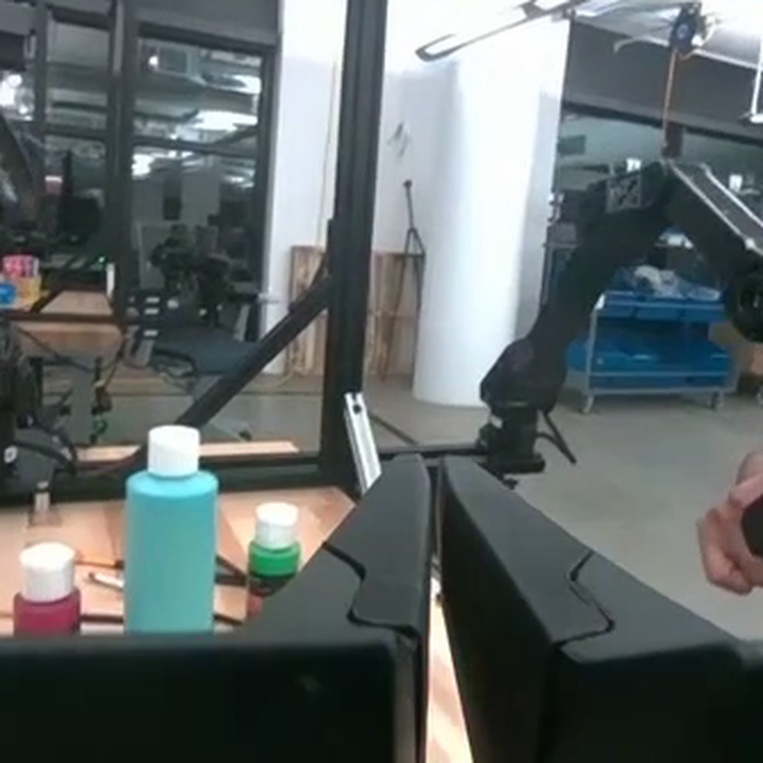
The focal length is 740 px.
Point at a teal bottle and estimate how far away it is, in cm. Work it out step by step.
Pixel: (174, 488)
Opposite edges: (125, 528), (214, 530)
Apparent size = √((214 - 125)² + (530 - 528)²) = 89 px
Physical size ≈ 4.7 cm
Depth = focal length · physical size / apparent size = 740 · 4.7 / 89 = 39.1 cm
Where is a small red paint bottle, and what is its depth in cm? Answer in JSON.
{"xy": [46, 602], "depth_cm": 38.5}
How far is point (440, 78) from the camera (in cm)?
395.3
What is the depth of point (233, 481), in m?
0.800
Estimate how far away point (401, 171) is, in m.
4.353
